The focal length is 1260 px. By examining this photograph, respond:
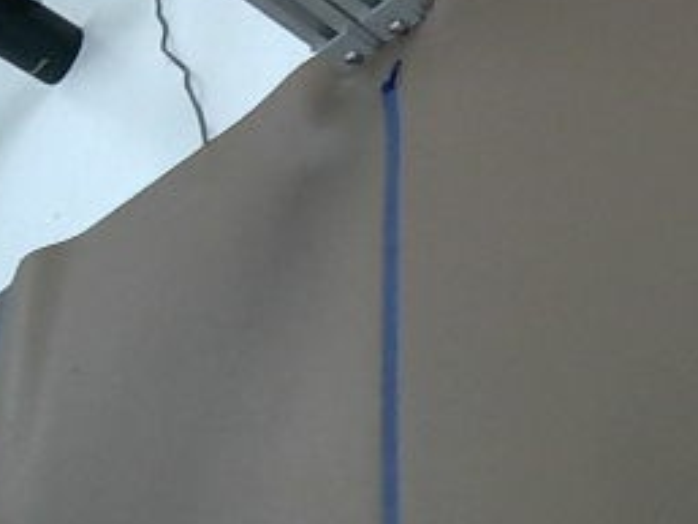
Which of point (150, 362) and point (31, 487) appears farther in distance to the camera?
point (31, 487)

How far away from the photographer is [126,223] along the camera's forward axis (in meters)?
0.812

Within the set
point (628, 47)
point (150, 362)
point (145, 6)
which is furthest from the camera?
point (145, 6)

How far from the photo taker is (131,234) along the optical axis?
2.627 ft

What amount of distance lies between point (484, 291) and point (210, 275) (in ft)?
0.729

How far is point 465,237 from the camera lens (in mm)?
553

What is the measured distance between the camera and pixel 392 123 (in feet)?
2.079

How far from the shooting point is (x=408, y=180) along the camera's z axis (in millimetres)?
603

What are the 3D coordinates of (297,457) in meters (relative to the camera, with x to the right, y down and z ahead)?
(-0.024, 0.090, 0.575)

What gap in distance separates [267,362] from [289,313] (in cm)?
2.7

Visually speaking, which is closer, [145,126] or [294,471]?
[294,471]

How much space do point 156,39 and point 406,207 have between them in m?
0.659

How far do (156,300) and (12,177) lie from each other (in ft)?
2.094

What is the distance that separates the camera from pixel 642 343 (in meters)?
0.452

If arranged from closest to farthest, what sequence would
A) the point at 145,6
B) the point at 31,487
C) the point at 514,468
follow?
the point at 514,468, the point at 31,487, the point at 145,6

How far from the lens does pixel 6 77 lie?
146.5 centimetres

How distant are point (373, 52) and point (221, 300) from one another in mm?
156

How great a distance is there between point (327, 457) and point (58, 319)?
1.074 ft

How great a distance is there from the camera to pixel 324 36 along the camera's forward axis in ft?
2.157

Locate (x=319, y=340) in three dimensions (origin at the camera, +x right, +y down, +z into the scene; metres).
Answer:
(-0.014, 0.038, 0.603)

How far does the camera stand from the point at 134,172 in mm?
1105

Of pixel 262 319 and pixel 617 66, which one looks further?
pixel 262 319

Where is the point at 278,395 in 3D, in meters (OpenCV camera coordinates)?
(-0.034, 0.065, 0.609)
